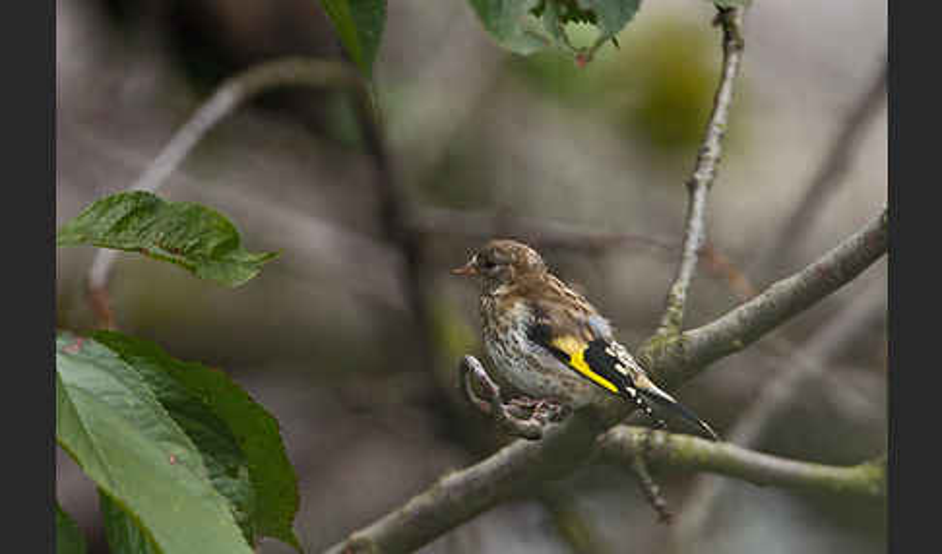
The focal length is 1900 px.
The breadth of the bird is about 4.5 centimetres.
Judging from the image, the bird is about 11.8 centimetres long.
